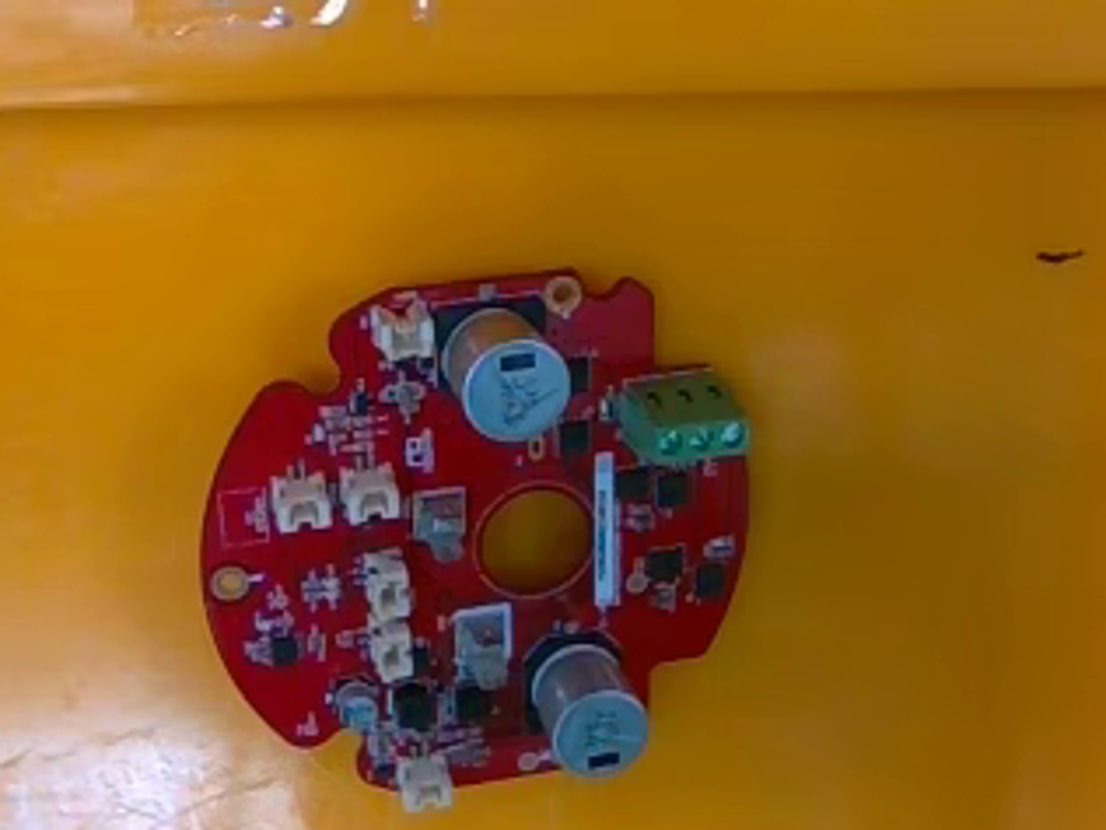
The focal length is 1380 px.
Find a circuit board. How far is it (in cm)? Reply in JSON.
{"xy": [362, 555], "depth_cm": 21.9}
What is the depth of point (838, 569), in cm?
23.8
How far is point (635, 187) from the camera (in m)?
0.217
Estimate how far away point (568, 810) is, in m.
0.252
